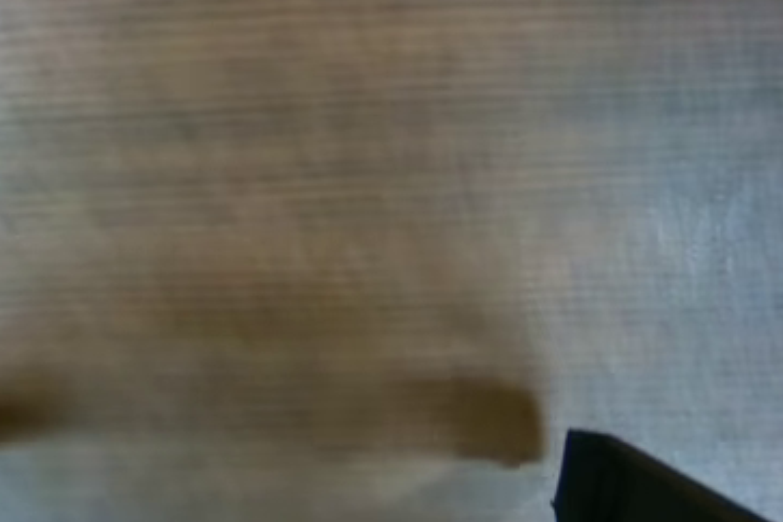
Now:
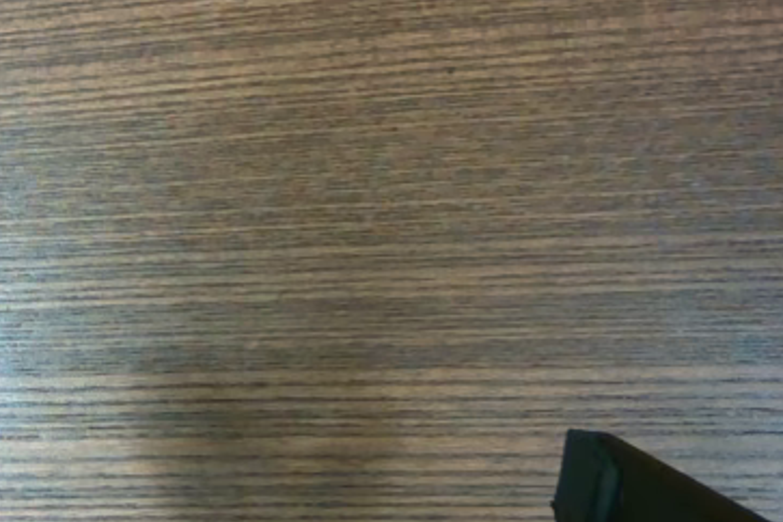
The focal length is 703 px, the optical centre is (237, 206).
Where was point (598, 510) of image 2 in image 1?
on the gripper
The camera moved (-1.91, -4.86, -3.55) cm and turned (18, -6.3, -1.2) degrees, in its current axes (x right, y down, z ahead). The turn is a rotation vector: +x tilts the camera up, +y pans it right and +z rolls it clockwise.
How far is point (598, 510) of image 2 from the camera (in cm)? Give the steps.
Match in image 1: it moves with the camera, so can't triangulate
Depth by eye ≈ 8.7 cm
